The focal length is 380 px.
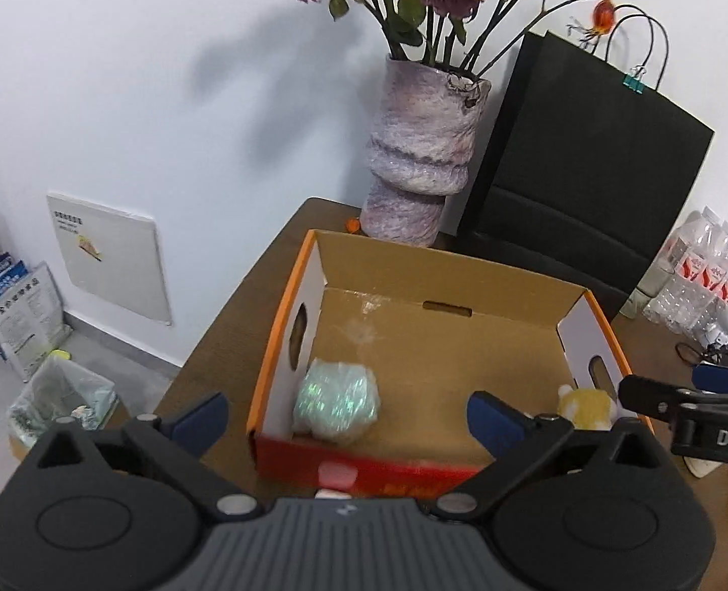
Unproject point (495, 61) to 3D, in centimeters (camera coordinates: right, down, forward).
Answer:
(17.5, -30.5, 40.1)

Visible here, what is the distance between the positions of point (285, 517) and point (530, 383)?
360 millimetres

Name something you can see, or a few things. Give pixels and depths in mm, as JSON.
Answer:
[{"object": "black paper bag", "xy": [582, 177], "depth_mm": 373}, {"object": "open cardboard box", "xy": [435, 272], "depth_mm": 389}, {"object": "bin", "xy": [62, 403], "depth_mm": 685}, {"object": "shiny pale-green wrapped toy", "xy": [337, 406], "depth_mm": 241}, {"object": "plush", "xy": [587, 406], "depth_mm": 282}]

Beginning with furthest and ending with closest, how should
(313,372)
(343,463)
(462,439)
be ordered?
(462,439) > (313,372) > (343,463)

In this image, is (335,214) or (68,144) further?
(68,144)

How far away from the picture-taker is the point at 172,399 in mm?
271

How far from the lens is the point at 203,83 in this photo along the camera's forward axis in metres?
0.50

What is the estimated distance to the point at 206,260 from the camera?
2.407 feet

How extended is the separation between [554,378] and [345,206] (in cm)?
37.9

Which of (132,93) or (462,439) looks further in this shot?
(132,93)

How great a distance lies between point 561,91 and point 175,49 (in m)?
0.57

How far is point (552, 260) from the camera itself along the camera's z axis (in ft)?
1.45

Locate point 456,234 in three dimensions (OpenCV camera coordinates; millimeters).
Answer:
(146, -97, 577)

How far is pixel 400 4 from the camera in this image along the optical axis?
0.29 metres

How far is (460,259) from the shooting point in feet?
1.24

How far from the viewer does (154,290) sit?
32.85 inches

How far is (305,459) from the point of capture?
8.10 inches

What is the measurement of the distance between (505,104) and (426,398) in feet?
1.20
